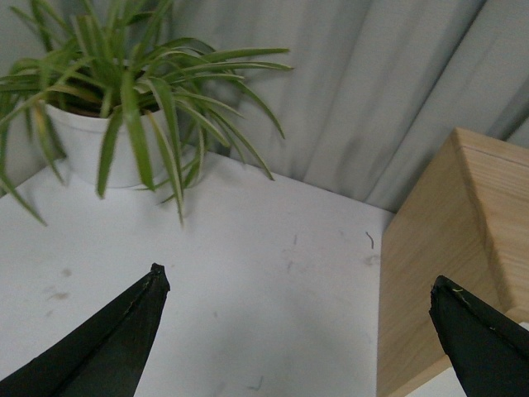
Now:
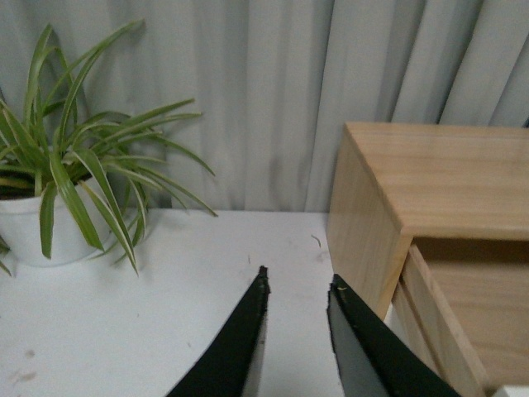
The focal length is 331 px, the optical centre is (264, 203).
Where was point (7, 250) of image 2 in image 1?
[64, 157]
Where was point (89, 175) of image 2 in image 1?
[157, 107]
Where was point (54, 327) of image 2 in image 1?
[92, 252]
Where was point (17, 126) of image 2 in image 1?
[98, 34]
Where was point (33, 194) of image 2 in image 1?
[99, 112]
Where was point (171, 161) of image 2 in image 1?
[243, 110]
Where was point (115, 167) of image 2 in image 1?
[185, 105]
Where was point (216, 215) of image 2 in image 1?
[273, 179]
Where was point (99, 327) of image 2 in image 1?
[133, 266]
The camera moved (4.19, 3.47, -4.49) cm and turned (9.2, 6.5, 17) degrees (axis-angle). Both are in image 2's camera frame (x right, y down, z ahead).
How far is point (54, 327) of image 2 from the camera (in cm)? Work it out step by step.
Same point in image 1: (92, 252)
Lens distortion: small
Without the rotation = (92, 252) rotated by (-9.2, -6.5, -17) degrees = (64, 374)
Disparity in y = 374 - 327 = 47 px
Pixels from centre = 374 - 203 = 171 px
Depth = (focal length * move down - pixels from centre * move ahead) / disparity = (331 * 3.47 - 171 * (-4.49)) / 47 = (1148.57 - (-767.79)) / 47 = 1916.36 / 47 = 40.8 cm
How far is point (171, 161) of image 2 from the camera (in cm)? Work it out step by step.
Same point in image 1: (243, 110)
Lens distortion: small
Without the rotation = (243, 110) rotated by (-9.2, -6.5, -17) degrees = (188, 179)
Disparity in y = 179 - 161 = 18 px
Pixels from centre = 179 - 203 = -24 px
Depth = (focal length * move down - pixels from centre * move ahead) / disparity = (331 * 3.47 - (-24) * (-4.49)) / 18 = (1148.57 - 107.76) / 18 = 1040.81 / 18 = 57.8 cm
